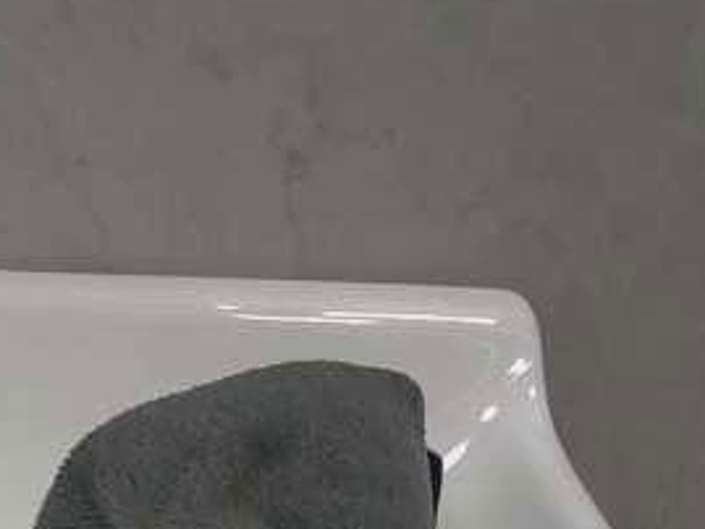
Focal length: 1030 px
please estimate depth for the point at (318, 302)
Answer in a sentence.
Looking through the camera, the point at (318, 302) is about 308 millimeters away.
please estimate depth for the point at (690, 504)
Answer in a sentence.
Looking through the camera, the point at (690, 504) is about 372 millimeters away.
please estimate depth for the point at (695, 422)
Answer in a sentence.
Looking through the camera, the point at (695, 422) is about 360 millimeters away.
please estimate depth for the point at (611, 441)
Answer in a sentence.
Looking through the camera, the point at (611, 441) is about 355 millimeters away.
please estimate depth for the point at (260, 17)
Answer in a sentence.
Looking through the camera, the point at (260, 17) is about 286 millimeters away.
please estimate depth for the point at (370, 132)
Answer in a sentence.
Looking through the camera, the point at (370, 132) is about 302 millimeters away.
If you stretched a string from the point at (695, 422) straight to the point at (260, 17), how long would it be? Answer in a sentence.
The direct distance between the point at (695, 422) and the point at (260, 17) works out to 202 millimeters.
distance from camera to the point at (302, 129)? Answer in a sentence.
From the viewpoint of this photo, the point at (302, 129) is 298 millimeters away.
